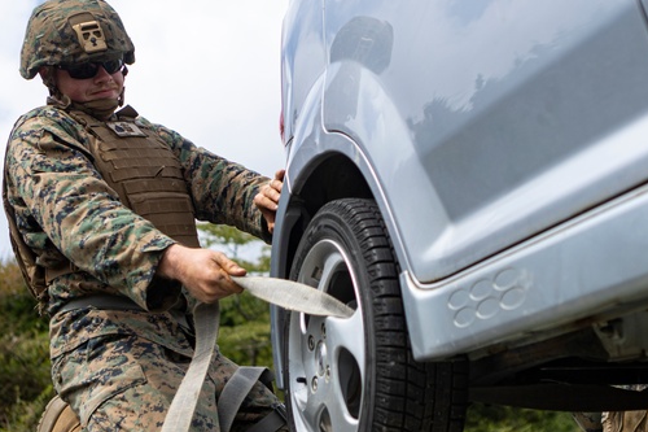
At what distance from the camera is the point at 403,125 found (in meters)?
2.14

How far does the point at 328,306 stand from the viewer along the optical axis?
2.41 metres

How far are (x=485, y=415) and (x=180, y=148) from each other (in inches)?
334

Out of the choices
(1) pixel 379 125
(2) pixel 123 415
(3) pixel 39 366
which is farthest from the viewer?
(3) pixel 39 366

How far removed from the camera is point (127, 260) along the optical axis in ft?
8.92

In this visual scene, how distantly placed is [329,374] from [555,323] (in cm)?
81

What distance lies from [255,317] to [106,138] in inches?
317

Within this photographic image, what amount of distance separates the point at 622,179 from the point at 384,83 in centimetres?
76

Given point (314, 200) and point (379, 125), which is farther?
point (314, 200)

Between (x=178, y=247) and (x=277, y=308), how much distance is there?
0.30m

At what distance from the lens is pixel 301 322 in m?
2.61

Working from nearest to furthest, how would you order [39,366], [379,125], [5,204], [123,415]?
[379,125] → [123,415] → [5,204] → [39,366]

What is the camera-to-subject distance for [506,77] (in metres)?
1.80

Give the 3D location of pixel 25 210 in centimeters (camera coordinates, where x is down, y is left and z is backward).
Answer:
(-2, 82, -316)

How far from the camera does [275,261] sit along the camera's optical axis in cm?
283

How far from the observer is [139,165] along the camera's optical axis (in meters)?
3.30

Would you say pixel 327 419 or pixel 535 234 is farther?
pixel 327 419

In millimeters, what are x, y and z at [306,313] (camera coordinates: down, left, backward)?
(214, 38, -2529)

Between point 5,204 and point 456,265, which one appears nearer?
point 456,265

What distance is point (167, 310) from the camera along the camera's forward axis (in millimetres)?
3127

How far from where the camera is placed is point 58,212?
2.90 m

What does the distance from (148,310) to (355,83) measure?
83 cm

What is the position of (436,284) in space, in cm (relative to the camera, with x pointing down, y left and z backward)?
(12, -20, -202)
